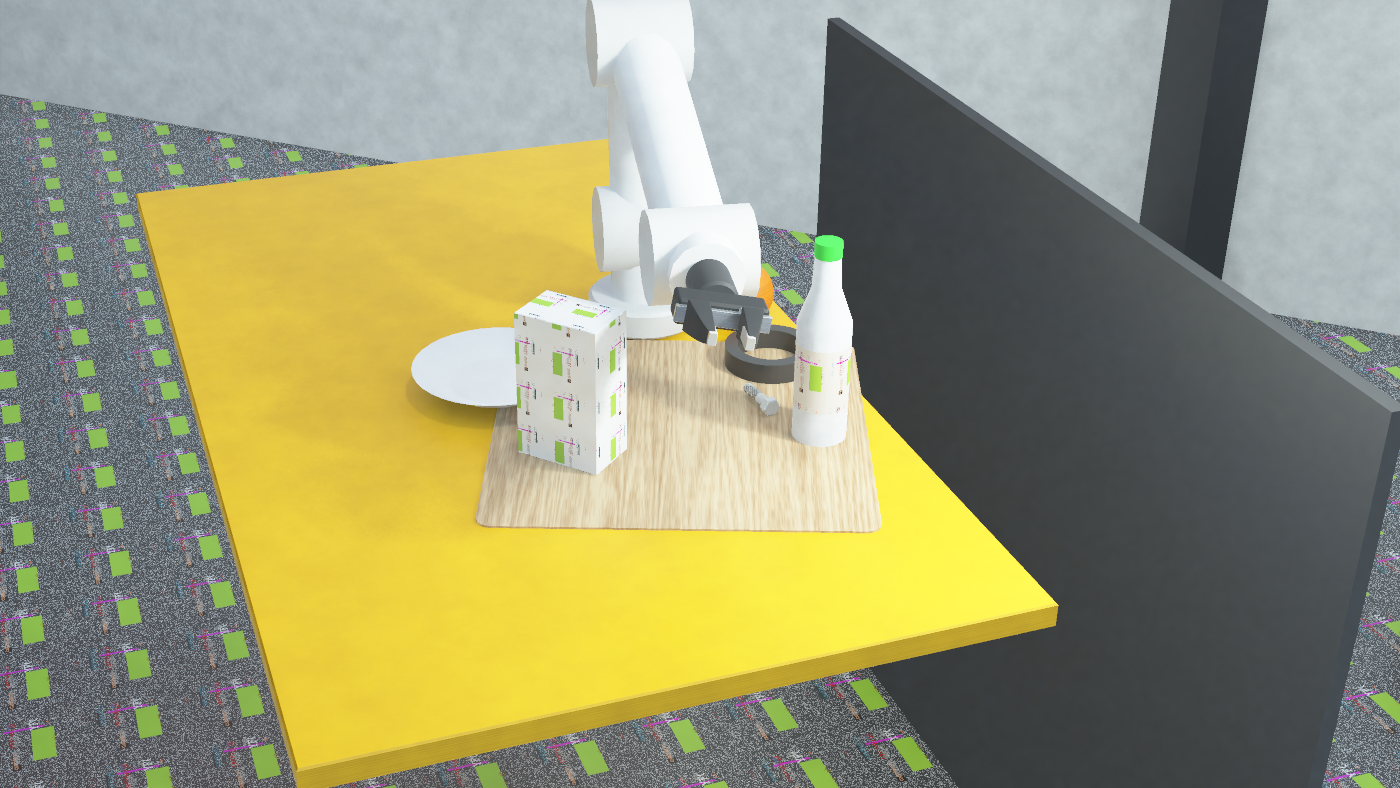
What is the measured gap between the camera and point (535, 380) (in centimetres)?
192.8

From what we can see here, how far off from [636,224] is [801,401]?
0.331 m

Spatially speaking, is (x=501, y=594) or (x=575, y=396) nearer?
(x=501, y=594)

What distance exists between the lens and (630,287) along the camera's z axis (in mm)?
2221

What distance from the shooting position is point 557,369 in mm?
1907

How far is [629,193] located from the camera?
2171 mm

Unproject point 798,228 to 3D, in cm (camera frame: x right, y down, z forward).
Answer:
(25.4, -42.7, 475.3)

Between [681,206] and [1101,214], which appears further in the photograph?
[1101,214]

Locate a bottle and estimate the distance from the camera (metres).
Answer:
(823, 352), 1.949 metres

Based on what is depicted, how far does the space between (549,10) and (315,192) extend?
224.5 centimetres

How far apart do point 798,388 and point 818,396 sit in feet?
0.083

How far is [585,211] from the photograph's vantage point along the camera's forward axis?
2.574 meters

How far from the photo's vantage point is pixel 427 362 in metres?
2.124

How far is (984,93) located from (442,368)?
256.8cm

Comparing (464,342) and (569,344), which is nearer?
(569,344)

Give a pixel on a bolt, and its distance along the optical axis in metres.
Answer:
(764, 401), 2.058 metres

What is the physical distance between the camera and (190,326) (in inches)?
88.19

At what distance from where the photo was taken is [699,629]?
1.709m

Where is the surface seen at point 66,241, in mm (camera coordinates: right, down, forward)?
(-1593, -383, 4628)
